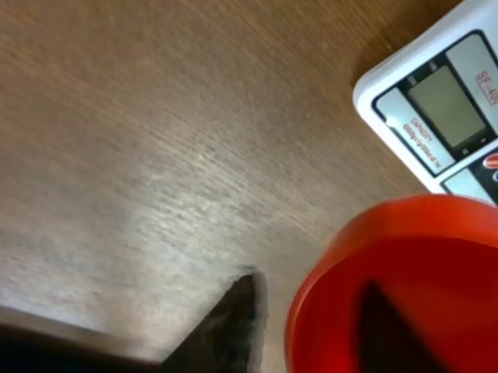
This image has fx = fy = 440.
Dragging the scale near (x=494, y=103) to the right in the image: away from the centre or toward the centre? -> away from the centre
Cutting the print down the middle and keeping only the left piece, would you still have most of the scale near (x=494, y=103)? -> no
